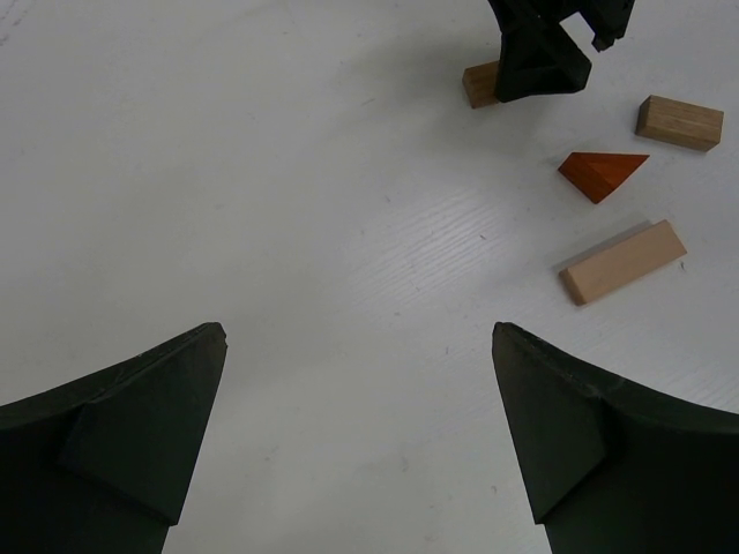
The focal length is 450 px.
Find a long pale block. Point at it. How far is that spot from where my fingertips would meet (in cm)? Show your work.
Where the fingertips would meet: pixel (355, 332), depth ≈ 14.9 cm
Long pale block: pixel (617, 266), depth ≈ 33.0 cm
Forward = object depth - fingertip depth = 33.0 - 14.9 = 18.1 cm
Right of the fingertips ≈ 18.6 cm
Down from the fingertips ≈ -2.9 cm
Distance = √(forward² + right² + down²) = √(18.1² + 18.6² + (-2.9)²) = 26.1 cm
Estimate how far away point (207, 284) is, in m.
0.340
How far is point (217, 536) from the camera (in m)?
0.304
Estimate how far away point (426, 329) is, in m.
0.334
